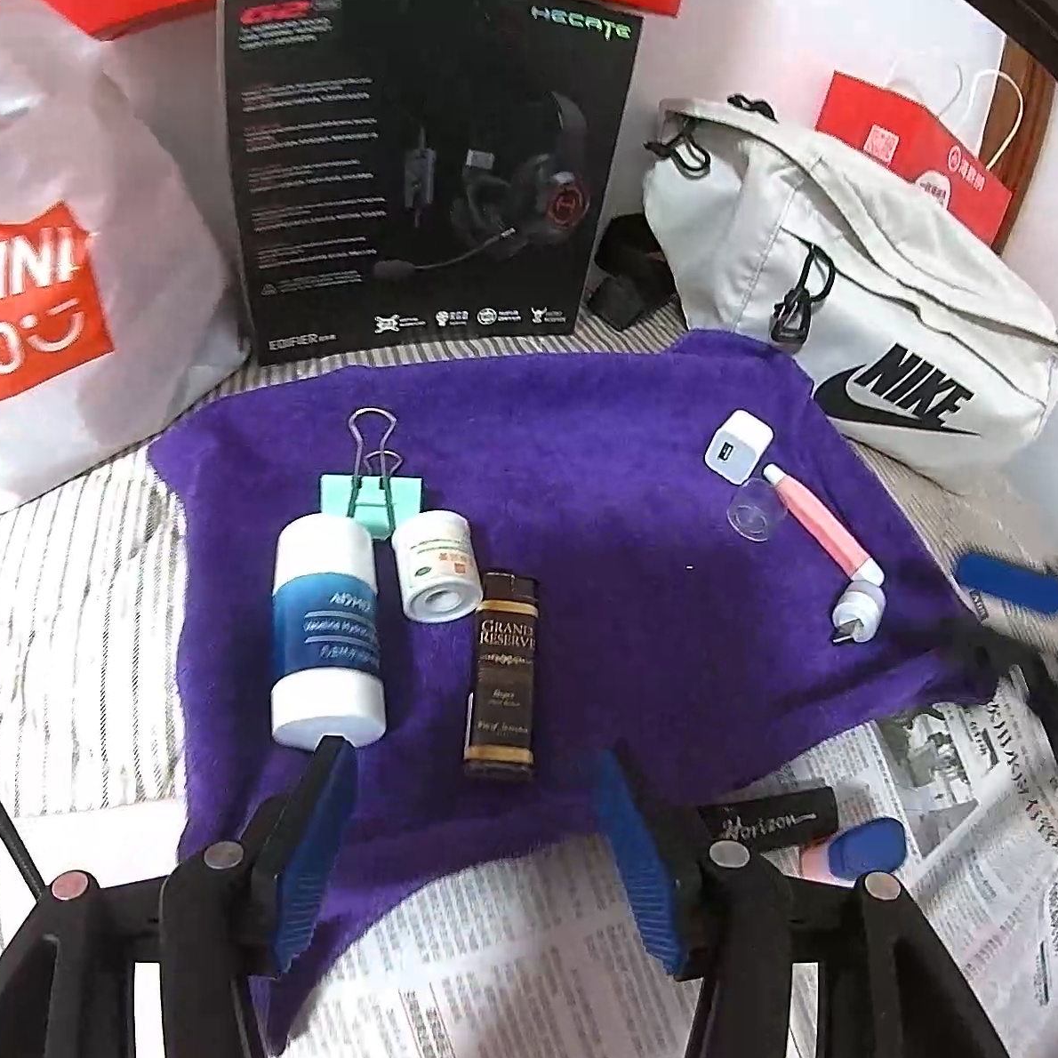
> Which of the image's two halves, left or right, should you print if you want the white USB charger near 737,445 in the print?
Right.
> First claim: the white-and-blue bottle near 325,629 is closer to the camera than the white USB charger near 737,445. Second claim: the white USB charger near 737,445 is closer to the camera than the white-and-blue bottle near 325,629. Which should be rejected, the first claim or the second claim?
The second claim.
> If you read the photo like a line of English text, does the white USB charger near 737,445 come after or before the middle?
After.
> Turning the camera which way, right or left, would fail to move the white-and-blue bottle near 325,629 toward the centre of the frame?
Right.
